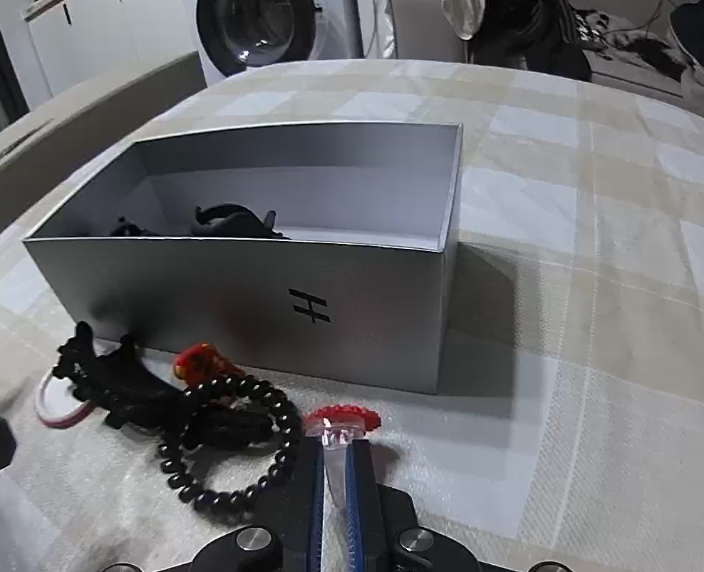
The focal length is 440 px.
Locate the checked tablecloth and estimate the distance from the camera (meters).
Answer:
(645,342), 0.159 meters

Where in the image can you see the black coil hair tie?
(231,449)

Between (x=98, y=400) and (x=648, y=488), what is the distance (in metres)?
0.203

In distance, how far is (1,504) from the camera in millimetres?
125

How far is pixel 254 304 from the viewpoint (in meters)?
0.139

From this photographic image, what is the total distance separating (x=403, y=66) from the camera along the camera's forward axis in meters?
0.499

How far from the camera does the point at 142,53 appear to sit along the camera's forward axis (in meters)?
1.498

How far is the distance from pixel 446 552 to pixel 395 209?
16.1cm

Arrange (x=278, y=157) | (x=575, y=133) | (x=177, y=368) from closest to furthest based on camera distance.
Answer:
1. (x=177, y=368)
2. (x=278, y=157)
3. (x=575, y=133)

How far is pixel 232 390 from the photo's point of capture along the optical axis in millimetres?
149

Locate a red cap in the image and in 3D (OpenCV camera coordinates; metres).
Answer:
(340, 428), at (-0.003, 0.039, 0.118)

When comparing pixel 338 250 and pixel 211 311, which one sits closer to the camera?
pixel 338 250

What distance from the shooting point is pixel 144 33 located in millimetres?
1425

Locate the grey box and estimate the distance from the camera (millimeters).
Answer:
(253,299), 138 millimeters

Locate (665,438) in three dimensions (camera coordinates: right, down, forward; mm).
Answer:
(118, 52, 125)

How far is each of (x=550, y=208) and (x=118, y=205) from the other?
244 mm

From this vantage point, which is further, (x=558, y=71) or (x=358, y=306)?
(x=558, y=71)

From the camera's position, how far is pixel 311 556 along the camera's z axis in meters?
0.069

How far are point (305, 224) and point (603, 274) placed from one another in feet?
0.509

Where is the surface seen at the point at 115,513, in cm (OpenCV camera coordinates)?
(-8.5, 8.0, 12.5)

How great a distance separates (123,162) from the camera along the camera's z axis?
21.4cm
